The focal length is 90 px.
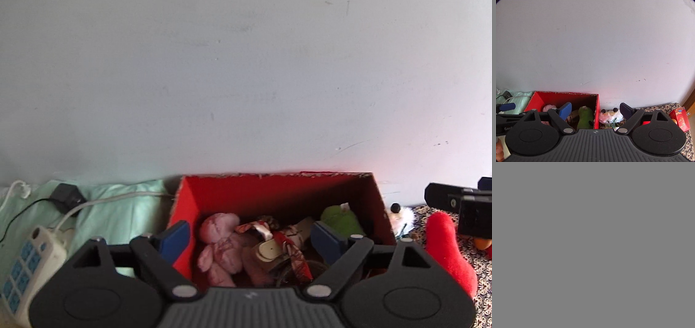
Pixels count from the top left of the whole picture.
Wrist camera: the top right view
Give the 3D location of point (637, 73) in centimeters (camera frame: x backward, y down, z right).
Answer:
(-29.4, -2.8, 14.4)

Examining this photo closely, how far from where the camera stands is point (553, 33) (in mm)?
223

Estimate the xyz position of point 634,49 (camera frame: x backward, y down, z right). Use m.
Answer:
(-0.242, -0.093, 0.117)

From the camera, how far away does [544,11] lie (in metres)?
0.175

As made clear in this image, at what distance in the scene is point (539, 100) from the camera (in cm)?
40.1

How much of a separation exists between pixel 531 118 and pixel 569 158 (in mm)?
64

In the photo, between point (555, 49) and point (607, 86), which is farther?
point (607, 86)

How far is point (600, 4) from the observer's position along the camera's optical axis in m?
0.169

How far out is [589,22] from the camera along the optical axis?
202 millimetres

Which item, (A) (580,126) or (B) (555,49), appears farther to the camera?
(A) (580,126)

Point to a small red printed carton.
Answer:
(680, 119)

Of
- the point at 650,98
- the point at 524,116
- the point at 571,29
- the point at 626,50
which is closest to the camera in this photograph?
the point at 524,116

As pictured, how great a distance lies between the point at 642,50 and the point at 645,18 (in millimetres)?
98

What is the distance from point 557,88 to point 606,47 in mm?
260

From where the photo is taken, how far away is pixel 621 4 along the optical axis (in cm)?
16.3

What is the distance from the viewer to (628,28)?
0.204 metres

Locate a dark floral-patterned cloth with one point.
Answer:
(661, 107)

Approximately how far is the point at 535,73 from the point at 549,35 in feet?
0.595

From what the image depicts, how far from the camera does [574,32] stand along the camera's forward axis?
222 mm
